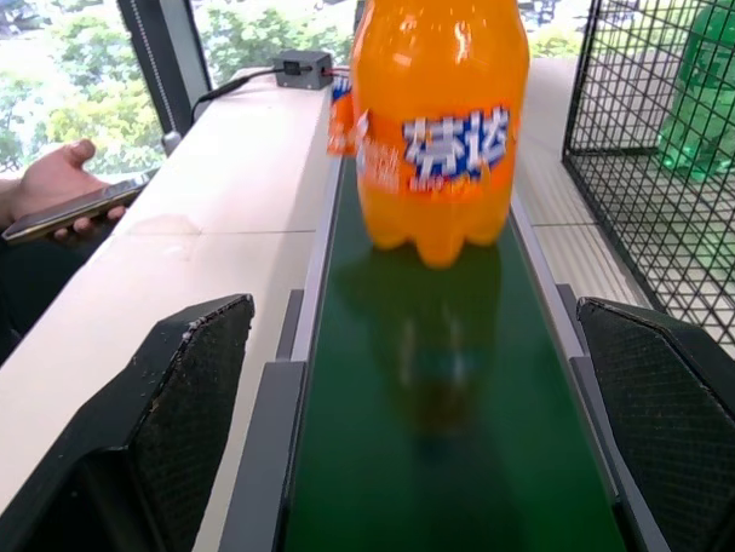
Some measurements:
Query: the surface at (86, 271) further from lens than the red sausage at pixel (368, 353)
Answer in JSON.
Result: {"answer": null}
